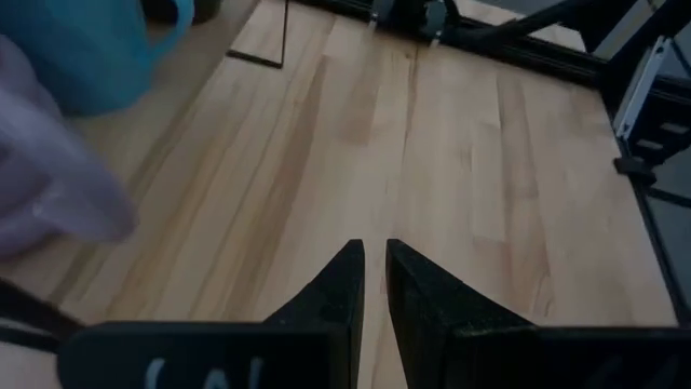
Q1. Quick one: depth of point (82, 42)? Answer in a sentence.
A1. From where the picture was taken, point (82, 42) is about 178 mm away.

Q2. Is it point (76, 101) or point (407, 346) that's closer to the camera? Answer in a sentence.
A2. Of point (76, 101) and point (407, 346), the camera is closer to point (407, 346).

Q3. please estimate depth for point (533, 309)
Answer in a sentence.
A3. Point (533, 309) sits 361 mm from the camera.

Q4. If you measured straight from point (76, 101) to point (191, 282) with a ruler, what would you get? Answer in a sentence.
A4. In the real scene, point (76, 101) and point (191, 282) are separated by 174 mm, point to point.

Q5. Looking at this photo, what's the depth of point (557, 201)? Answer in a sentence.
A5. Relative to the camera, point (557, 201) sits at a depth of 449 mm.

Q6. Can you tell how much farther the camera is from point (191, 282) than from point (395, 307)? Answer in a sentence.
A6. Behind point (395, 307), at a greater camera distance, sits point (191, 282), by 220 mm.

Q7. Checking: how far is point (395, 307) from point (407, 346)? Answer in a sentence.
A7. The estimated distance from point (407, 346) to point (395, 307) is 11 mm.

